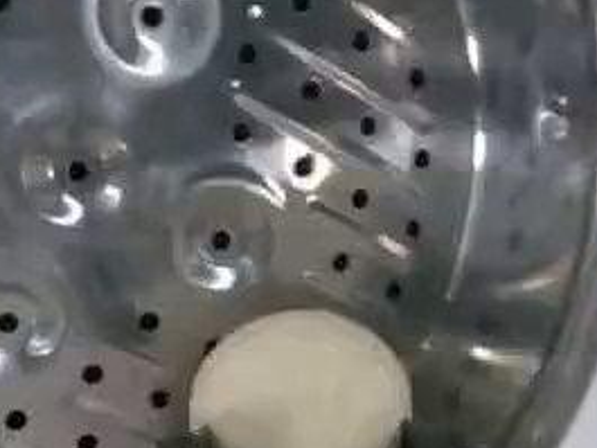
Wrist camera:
[request] What distance separates the perforated tray near (3, 185) from the camera? Report lengths in cm. Roughly is fine.
[reply] 22 cm
[request] Measure how far the surface at (508, 347) and the perforated tray near (3, 185) are from each other. Report lengths in cm. Roughly is fine.
[reply] 17 cm
[request] Distance, the surface at (368, 302) to the surface at (411, 84)? Report lengths in cm. Roughly is fine.
[reply] 8 cm
[request] How far is the surface at (411, 84) from me, looking through this camera? Report lengths in cm. Roughly is fine.
[reply] 26 cm
[request] Need depth of the surface at (368, 302) from the camera. Report lengths in cm. Roughly is fine.
[reply] 27 cm
[request] Estimate the camera's range to the surface at (508, 347). Report lengths in cm. Roughly is fine.
[reply] 25 cm
[request] How much distance separates the camera from the surface at (483, 372)? Report lengths in cm. Roughly is fine.
[reply] 25 cm
[request] How far away does the surface at (282, 84) sit from the point where this was shot? Report lengths in cm. Roughly is fine.
[reply] 25 cm
